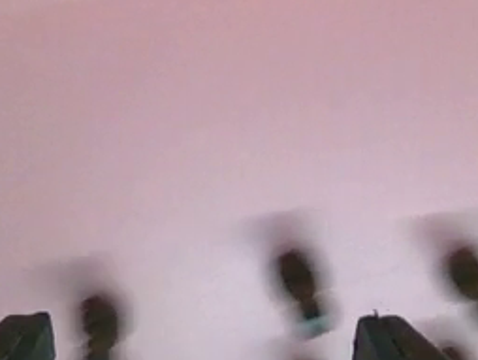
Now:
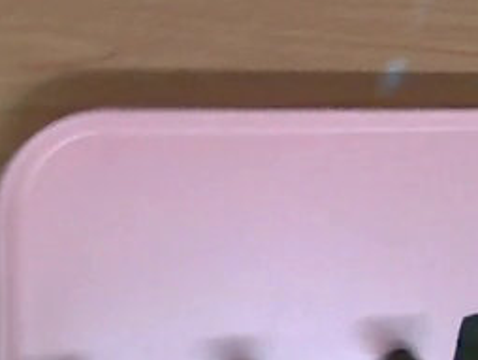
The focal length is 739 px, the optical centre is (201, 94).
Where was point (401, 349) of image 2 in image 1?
[295, 252]
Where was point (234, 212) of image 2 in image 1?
[30, 112]
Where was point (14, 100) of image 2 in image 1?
out of view
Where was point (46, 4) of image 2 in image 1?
out of view
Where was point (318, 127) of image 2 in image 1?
out of view
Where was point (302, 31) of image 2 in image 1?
out of view
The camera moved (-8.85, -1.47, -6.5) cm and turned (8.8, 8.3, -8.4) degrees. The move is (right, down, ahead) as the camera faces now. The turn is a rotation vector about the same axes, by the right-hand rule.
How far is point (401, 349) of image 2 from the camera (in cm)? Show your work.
Match in image 1: (295, 252)
Lens distortion: small
Corrected for the turn = (295, 252) rotated by (-8.8, -8.3, 8.4) degrees = (156, 379)
Shift in x = 156 − 401 = -245 px
Pixels from centre = 156 − 201 = -45 px
Depth = (focal length × move right − pixels from centre × move ahead) ÷ shift = (739 × (-8.85) − (-45) × (-6.5)) ÷ (-245) = (-6540.15 − 292.5) ÷ (-245) = -6832.65 ÷ (-245) = 27.9 cm
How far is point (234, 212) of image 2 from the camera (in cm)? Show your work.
Match in image 1: (30, 112)
Lens distortion: small
Corrected for the turn = (30, 112) rotated by (-8.8, -8.3, 8.4) degrees = (-100, 195)
Shift in x = -100 − 234 = -334 px
Pixels from centre = -100 − 201 = -301 px
Depth = (focal length × move right − pixels from centre × move ahead) ÷ shift = (739 × (-8.85) − (-301) × (-6.5)) ÷ (-334) = (-6540.15 − 1956.5) ÷ (-334) = -8496.65 ÷ (-334) = 25.4 cm
